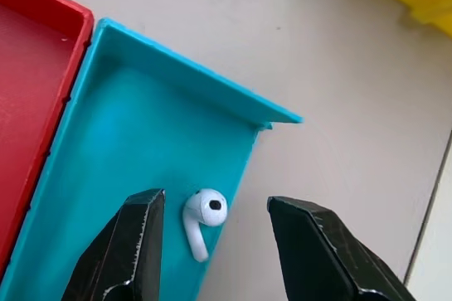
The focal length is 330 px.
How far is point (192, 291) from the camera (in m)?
0.14
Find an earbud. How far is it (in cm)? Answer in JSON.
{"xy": [205, 208], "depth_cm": 12.4}
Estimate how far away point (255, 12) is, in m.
0.14
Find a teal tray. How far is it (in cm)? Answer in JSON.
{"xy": [152, 120], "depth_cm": 12.8}
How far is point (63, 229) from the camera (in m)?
0.12
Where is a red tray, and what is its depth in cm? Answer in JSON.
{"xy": [12, 42], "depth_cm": 11.1}
